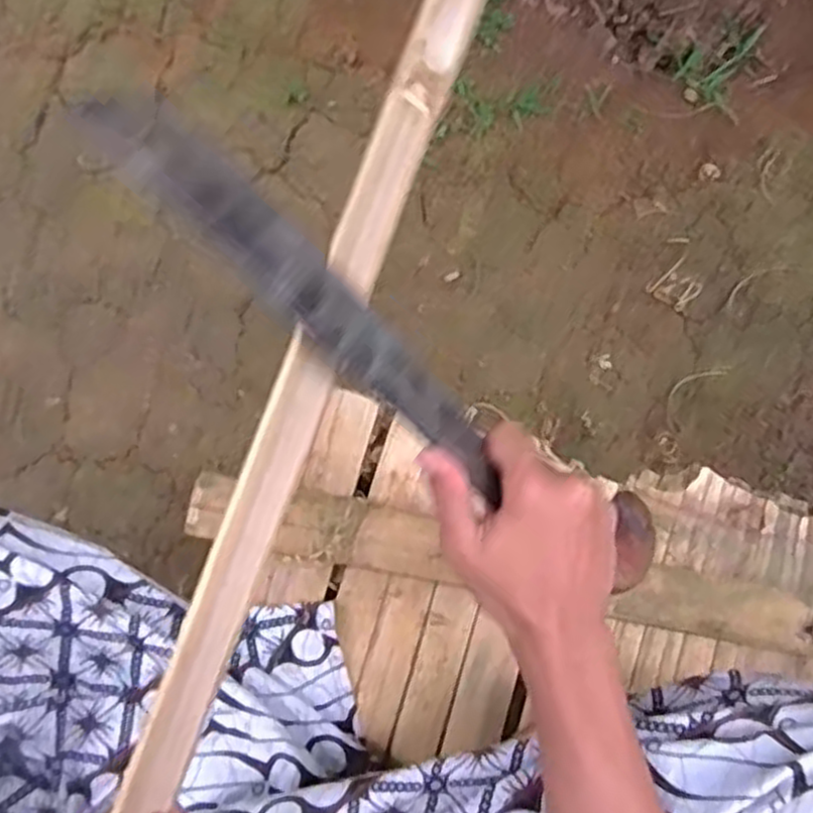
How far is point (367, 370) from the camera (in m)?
0.369
